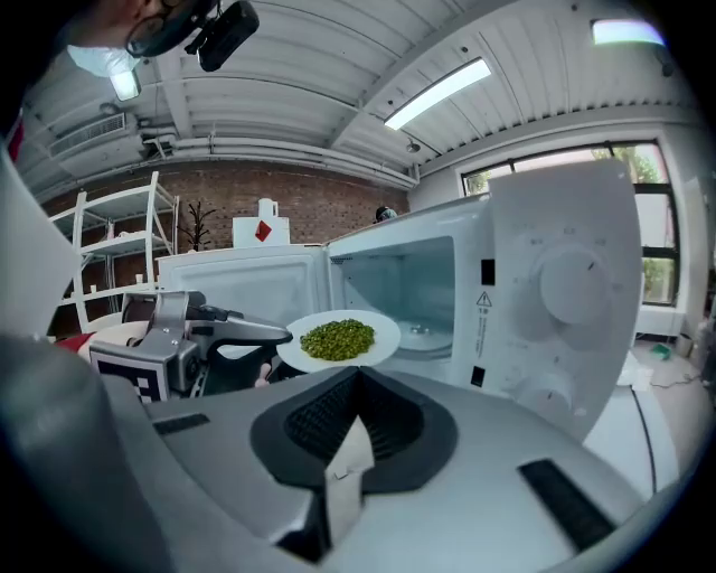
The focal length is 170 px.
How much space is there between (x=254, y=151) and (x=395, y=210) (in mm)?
2383

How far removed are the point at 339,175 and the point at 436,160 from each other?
1652 millimetres

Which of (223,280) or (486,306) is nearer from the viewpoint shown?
(486,306)

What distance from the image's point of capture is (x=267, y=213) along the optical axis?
142.7 cm

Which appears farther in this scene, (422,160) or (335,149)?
(422,160)

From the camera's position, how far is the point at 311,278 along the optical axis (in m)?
0.34

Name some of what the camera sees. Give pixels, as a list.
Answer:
- control panel (559, 292)
- plate (380, 328)

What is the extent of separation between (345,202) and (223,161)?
5.700 feet

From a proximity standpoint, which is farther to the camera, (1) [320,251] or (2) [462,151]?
(2) [462,151]

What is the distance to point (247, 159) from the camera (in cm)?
160.1

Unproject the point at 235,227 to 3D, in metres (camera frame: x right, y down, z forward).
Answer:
(-1.001, -0.465, 1.186)

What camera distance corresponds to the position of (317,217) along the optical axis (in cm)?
217.4

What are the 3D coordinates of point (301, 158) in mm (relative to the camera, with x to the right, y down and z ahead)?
(-684, -1571, 1771)

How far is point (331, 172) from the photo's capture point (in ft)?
7.30

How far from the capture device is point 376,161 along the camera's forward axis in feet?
8.17

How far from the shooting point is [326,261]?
1.165ft

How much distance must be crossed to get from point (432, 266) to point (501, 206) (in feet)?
1.09

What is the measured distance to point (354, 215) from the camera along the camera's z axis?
247.0 centimetres
